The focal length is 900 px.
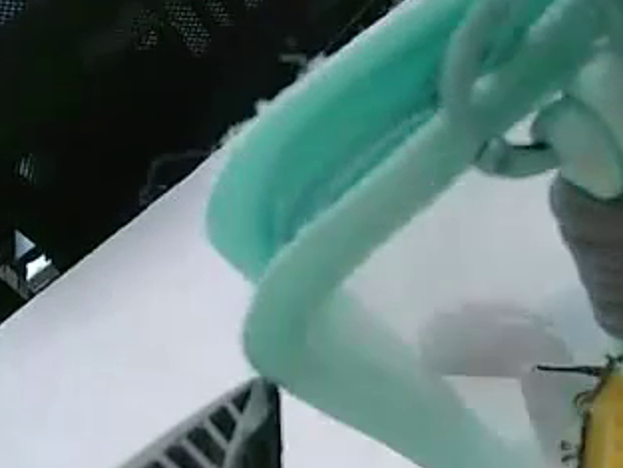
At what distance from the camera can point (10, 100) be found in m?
0.599

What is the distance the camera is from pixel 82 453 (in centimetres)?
43.0

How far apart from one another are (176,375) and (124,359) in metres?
0.045

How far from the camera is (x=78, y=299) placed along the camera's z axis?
20.96 inches

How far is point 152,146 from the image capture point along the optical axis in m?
0.674

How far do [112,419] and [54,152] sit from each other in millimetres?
264

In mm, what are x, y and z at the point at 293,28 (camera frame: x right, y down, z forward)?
(-13, -155, 683)

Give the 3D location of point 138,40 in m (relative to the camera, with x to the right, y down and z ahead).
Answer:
(-0.118, -0.131, 0.619)

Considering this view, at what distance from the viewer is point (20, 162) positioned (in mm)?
631

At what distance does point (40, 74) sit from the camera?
59.6cm

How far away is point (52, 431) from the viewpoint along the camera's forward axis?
45.5cm

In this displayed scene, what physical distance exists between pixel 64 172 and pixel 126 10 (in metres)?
0.128

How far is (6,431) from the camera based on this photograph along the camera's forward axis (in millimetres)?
475

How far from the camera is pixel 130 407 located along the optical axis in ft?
1.427

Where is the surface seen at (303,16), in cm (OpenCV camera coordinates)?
(-0.6, -16.4, 68.2)
